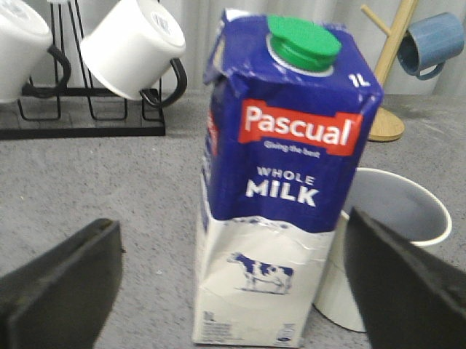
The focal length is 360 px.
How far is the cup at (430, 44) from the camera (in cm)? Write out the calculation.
Actual size ≈ 7.2 cm
Opposite edges: (411, 24), (445, 60)
Size in the image = sqrt((445 - 411)^2 + (60 - 24)^2) = 50 px
Distance = focal length * actual size / size in the image = 360 * 7.2 / 50 = 51.8 cm
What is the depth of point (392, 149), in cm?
52.2
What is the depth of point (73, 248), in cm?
8.2
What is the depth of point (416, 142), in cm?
55.2
